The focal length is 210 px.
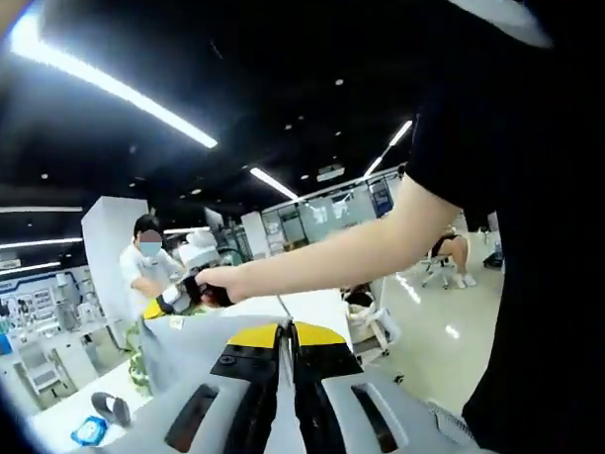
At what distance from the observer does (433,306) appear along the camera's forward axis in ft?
5.79

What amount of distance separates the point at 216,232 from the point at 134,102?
143.3cm

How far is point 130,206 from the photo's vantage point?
8.821 feet

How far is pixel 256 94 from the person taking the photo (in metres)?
2.09

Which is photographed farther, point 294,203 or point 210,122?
point 294,203

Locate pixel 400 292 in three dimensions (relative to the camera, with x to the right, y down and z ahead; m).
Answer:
(1.292, 0.846, 2.425)

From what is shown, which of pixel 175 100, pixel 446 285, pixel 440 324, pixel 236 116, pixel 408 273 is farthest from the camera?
pixel 408 273

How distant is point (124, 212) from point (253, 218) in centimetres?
340.2

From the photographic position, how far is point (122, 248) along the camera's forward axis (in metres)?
2.29

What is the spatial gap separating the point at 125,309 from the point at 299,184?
4.69 m

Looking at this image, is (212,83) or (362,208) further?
(362,208)

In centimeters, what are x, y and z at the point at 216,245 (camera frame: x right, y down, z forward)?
(-15.4, 3.4, 35.1)

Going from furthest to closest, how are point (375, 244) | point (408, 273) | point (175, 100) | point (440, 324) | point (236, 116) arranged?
point (408, 273), point (236, 116), point (175, 100), point (440, 324), point (375, 244)

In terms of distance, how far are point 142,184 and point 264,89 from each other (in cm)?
255.0

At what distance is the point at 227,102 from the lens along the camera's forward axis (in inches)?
80.03

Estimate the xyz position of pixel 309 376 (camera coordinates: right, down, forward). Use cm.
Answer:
(0.3, 5.4, 6.2)

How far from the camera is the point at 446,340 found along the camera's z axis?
46.90 inches

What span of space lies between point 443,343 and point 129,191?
4.68m

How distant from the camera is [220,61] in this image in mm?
1428

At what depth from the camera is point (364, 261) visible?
0.861ft

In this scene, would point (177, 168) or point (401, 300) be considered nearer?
point (401, 300)

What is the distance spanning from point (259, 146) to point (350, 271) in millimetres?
3395

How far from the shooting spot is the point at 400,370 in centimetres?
112.3
